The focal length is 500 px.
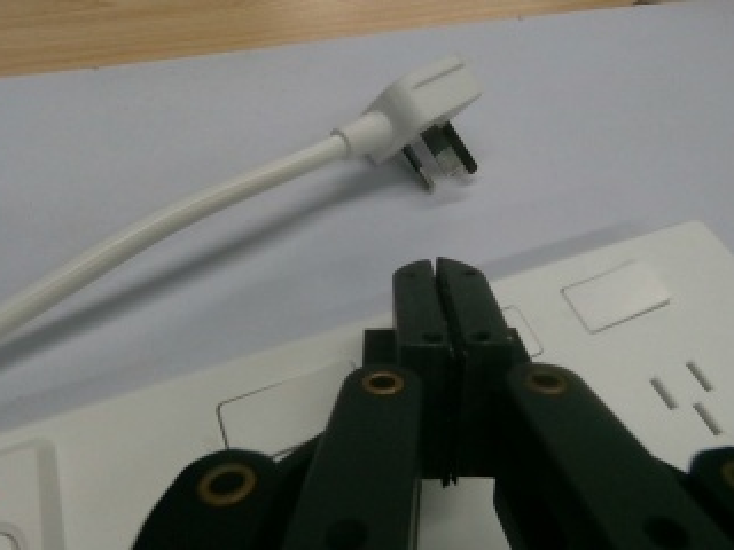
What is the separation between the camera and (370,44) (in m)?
0.223

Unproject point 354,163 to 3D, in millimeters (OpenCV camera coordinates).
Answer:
(-4, -40, 180)

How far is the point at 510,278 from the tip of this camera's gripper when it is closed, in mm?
29

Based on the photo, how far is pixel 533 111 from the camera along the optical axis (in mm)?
212

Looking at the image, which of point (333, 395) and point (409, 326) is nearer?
point (409, 326)

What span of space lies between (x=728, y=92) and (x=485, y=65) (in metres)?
0.130

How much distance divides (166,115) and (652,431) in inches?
7.09

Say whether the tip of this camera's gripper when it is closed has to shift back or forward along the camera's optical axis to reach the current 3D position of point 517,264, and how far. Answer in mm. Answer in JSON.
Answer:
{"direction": "forward", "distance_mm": 51}

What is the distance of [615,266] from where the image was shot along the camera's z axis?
135 mm

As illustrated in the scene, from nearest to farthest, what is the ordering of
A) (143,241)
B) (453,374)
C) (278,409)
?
(453,374) < (278,409) < (143,241)

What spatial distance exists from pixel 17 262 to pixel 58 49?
5.34 inches

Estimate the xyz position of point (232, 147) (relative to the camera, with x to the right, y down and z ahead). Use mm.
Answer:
(-47, -45, 176)

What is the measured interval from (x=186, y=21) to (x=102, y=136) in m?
0.112

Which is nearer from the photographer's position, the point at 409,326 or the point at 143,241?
the point at 409,326

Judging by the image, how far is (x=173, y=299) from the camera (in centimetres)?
14.1

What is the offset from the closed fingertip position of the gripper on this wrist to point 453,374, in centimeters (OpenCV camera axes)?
(0.0, 0.8, -3.5)

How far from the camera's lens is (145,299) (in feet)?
0.458

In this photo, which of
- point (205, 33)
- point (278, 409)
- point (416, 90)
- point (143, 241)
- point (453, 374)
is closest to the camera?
point (453, 374)

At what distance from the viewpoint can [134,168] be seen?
165 mm

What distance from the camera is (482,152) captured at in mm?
192

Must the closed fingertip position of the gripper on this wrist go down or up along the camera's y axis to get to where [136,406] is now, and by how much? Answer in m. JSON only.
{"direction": "down", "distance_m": 0.018}

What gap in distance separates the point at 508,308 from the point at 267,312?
6.6 centimetres

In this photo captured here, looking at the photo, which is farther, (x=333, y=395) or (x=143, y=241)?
(x=143, y=241)

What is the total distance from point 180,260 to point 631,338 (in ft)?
0.413

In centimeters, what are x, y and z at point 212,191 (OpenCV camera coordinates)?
(-4.1, -2.2, 13.2)

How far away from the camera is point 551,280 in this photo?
0.130 metres

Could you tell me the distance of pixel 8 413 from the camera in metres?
0.119
